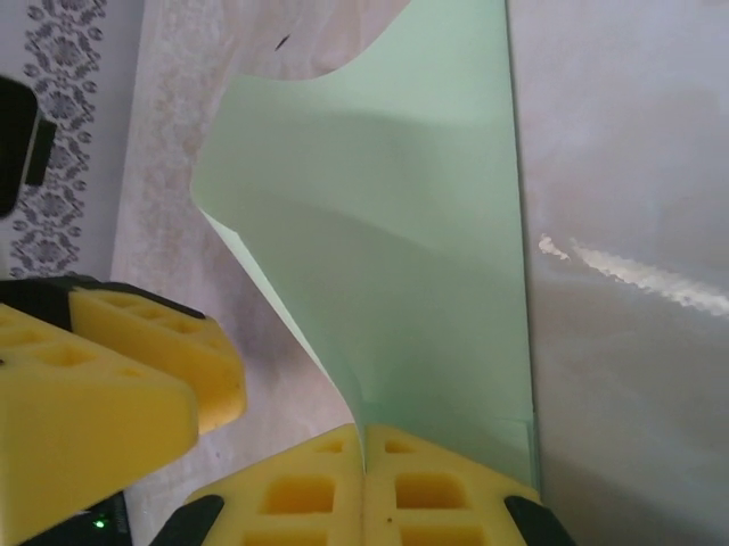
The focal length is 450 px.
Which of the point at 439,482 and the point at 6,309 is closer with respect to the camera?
the point at 439,482

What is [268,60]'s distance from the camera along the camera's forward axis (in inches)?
7.50

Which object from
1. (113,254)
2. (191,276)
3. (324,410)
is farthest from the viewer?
(113,254)

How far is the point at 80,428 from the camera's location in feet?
0.259

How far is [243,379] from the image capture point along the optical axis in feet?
0.382

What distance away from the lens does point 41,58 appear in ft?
1.493

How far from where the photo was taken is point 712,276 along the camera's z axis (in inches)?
2.42

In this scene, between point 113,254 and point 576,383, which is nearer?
point 576,383

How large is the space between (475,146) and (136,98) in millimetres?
474

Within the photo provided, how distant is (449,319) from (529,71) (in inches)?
2.07

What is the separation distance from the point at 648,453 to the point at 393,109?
0.090m

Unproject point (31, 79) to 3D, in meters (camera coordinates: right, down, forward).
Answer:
(-0.344, -0.205, 0.457)

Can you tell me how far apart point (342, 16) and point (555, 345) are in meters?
0.125

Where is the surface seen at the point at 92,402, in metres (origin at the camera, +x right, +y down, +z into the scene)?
(-0.050, 0.023, 0.081)

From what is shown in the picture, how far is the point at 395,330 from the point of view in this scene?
105 millimetres

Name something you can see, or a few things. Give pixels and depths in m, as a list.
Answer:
- paper [387,262]: 0.109 m

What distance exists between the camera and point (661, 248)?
67 millimetres

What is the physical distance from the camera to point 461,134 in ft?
0.323
